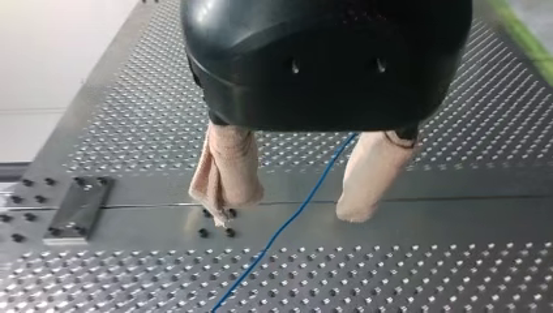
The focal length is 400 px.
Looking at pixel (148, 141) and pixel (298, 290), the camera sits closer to pixel (298, 290).
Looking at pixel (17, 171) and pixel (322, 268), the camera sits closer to pixel (322, 268).
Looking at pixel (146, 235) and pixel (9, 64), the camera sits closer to pixel (146, 235).
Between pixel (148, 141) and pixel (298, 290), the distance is 31.9cm.
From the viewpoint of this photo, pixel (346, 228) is 44.4cm away.
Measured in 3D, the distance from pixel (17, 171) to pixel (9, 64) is 140.6cm.
